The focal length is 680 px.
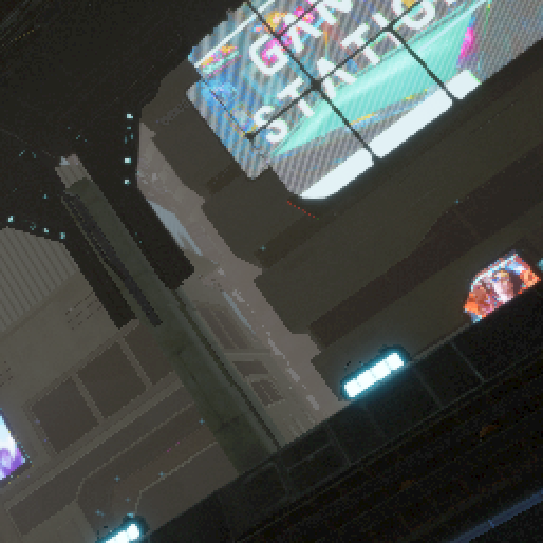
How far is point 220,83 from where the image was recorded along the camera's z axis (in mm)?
22093

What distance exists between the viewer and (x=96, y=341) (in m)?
27.0

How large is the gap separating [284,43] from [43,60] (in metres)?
10.0

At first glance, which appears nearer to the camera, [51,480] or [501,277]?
[501,277]

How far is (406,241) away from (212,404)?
376 inches

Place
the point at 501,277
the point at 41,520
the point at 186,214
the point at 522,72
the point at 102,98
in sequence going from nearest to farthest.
the point at 102,98, the point at 501,277, the point at 522,72, the point at 41,520, the point at 186,214

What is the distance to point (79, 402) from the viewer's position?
88.8 ft

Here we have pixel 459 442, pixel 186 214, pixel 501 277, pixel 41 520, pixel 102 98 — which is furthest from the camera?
pixel 186 214

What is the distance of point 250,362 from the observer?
32381 mm

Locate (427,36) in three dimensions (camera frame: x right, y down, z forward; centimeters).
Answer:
(425, -672, 2105)

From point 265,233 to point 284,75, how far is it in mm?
4935

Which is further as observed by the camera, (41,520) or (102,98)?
(41,520)

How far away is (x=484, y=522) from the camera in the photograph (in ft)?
31.7

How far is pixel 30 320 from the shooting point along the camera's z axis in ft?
90.7

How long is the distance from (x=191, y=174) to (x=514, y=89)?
9532mm

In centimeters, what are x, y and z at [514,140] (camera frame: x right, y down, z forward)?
(644, -358, 2060)

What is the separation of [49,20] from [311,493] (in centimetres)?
992

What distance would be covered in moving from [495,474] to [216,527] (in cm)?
435

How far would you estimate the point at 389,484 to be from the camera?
34.8ft

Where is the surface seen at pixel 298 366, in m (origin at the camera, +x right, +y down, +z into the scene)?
(2.18, 9.40, 67.92)

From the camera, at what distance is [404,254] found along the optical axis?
21281mm

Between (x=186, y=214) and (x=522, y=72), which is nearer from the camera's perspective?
(x=522, y=72)

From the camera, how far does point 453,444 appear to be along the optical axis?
405 inches
